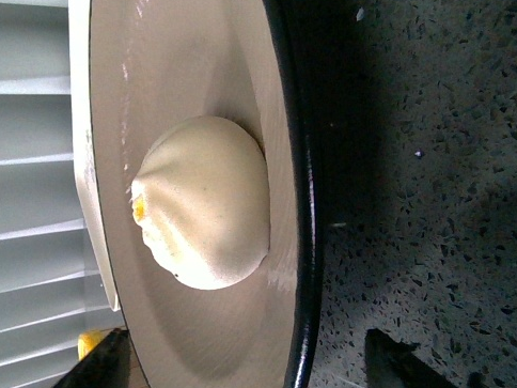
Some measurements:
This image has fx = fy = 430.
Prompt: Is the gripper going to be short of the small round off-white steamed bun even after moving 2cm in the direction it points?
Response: yes

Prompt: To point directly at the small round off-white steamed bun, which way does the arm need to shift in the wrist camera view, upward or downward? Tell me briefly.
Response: It's up.

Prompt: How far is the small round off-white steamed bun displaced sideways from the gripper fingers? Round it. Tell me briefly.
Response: From here, 1cm left.

